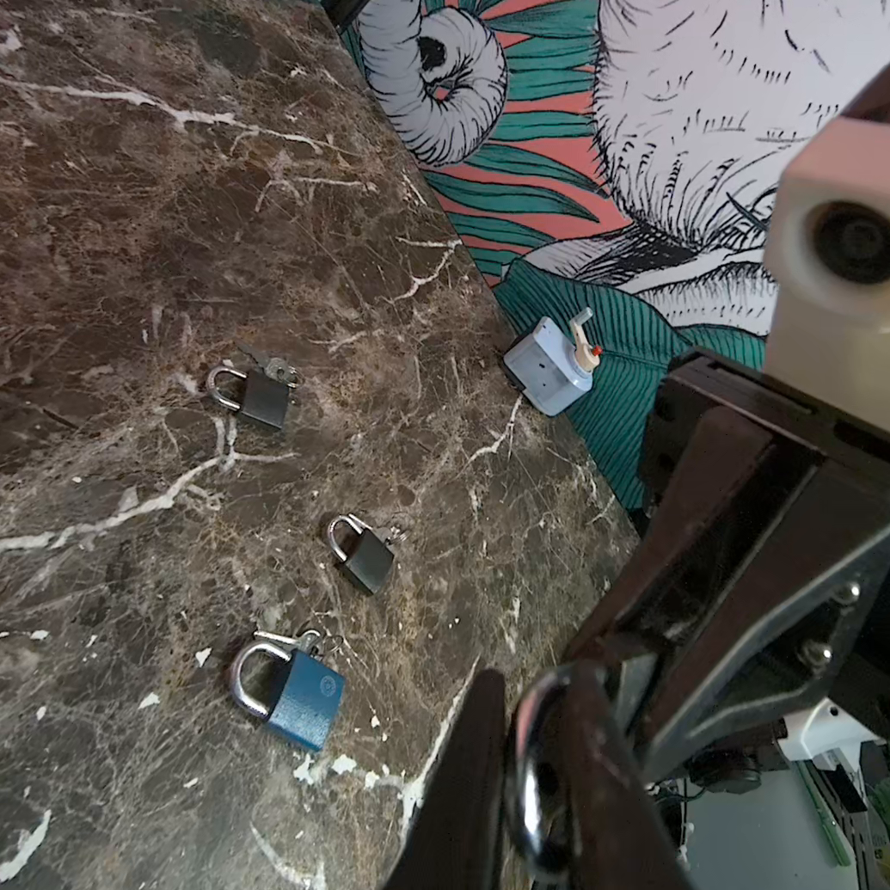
Q: find the forward offset of the black padlock at (364,557) from the fingertips along the gripper's pointing direction
Tell me briefly.
A: 8.9 inches along the approach axis.
Q: Give the horizontal offset in the image from the fingertips to the black padlock at (364,557). Tell me briefly.
A: 4.1 inches left or so.
Q: Ignoring left-right and up-down, how far ahead of the fingers along the gripper's axis is the blue padlock at (306,686)? Tell me briefly.
A: The blue padlock at (306,686) is 5.8 inches ahead.
